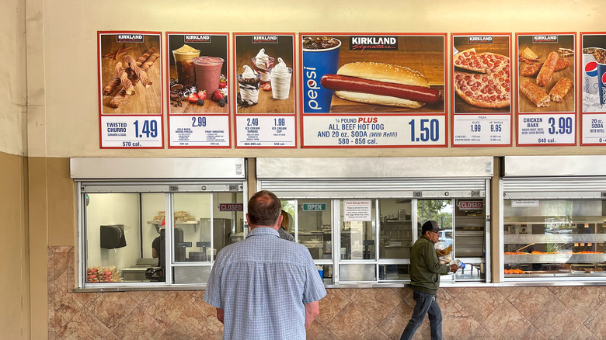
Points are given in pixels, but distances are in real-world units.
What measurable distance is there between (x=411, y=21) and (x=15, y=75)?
5.03 metres

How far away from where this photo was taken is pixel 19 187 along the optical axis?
5.73 meters

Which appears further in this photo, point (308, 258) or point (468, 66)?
point (468, 66)

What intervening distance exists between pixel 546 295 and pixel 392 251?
80.2 inches

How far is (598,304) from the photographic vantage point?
6.04 meters

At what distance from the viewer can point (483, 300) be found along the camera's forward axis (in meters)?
6.01

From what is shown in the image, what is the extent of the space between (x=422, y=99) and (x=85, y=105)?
14.1 feet

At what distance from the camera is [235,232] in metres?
6.08

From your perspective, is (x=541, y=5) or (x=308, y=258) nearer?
(x=308, y=258)

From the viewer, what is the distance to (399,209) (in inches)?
241

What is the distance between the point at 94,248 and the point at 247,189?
213cm

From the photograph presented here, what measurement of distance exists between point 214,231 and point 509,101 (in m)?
4.21

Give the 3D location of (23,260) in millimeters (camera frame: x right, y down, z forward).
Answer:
(-3474, 1126, 5793)

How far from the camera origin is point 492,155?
19.9ft

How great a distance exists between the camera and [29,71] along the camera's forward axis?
5.88 m

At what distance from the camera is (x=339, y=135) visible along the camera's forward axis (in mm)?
6020

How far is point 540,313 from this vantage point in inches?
236

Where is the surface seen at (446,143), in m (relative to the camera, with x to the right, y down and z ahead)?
(1.86, -0.34, 6.05)

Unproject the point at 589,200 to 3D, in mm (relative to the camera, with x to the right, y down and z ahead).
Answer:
(3832, 411, 6234)

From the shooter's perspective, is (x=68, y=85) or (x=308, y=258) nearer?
(x=308, y=258)

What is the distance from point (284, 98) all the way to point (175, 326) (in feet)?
10.6
